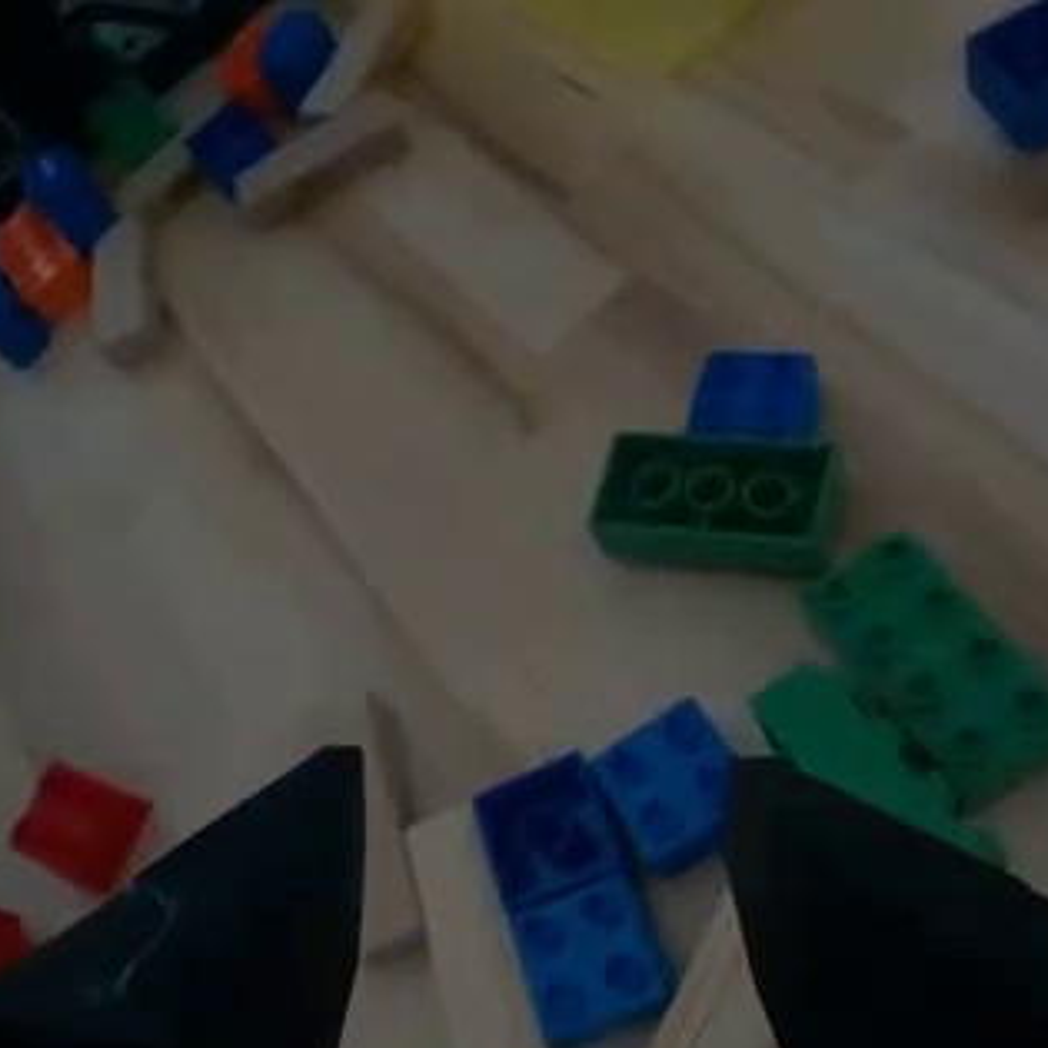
Does the green studded brick at (706, 504) stretch wider than 0.97 inches? Return a boolean.
true
What would the green studded brick at (706, 504) measure tip to tip?
about 2.6 inches
